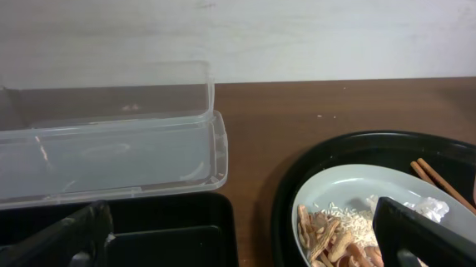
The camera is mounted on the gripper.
The forward distance from the fingertips along the gripper's axis to the tray @ (x=388, y=149) is 268 millimeters.
Measured sideways from the fingers, the position of the tray @ (x=388, y=149) is 211 millimeters to the right.
The TCP must translate sideways to align with the pale round plate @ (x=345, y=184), by 122 millimeters to the right.
Along the gripper's pointing direction, the pale round plate lies ahead of the fingertips by 190 millimeters.
